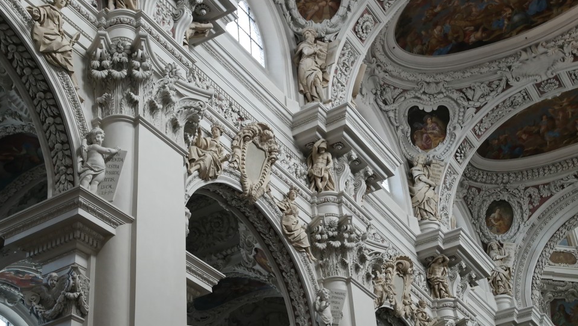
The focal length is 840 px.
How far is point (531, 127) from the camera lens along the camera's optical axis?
1993 cm

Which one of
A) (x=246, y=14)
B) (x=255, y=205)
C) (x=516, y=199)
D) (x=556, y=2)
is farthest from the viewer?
(x=516, y=199)

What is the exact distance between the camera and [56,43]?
297 inches

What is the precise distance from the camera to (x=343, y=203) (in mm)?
11907

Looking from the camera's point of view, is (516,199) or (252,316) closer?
(252,316)

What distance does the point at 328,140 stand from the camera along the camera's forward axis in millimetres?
12315

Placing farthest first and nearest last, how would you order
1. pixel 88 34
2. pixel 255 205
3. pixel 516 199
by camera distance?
pixel 516 199
pixel 255 205
pixel 88 34

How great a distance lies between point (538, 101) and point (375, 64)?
12.6 ft

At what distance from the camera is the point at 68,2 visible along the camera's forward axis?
26.6 feet

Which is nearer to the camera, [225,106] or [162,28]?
[162,28]

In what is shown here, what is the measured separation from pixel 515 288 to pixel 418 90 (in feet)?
19.5

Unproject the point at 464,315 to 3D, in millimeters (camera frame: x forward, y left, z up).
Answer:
(15945, -3353, -2907)

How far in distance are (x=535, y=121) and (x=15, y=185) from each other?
1321 centimetres

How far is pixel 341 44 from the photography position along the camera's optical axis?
44.8 ft

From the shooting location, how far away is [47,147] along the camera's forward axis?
7501mm

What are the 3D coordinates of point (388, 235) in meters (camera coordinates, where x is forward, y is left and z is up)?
(14.55, -1.74, -1.26)

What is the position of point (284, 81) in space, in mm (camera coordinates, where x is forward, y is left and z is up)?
(12897, 66, 1251)

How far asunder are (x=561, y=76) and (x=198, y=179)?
35.5ft

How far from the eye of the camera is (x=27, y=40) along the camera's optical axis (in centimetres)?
743

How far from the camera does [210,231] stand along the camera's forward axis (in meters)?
13.3

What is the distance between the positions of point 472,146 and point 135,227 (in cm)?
1178

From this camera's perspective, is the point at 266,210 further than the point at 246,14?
No

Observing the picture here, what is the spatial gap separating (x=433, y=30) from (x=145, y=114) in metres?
9.77
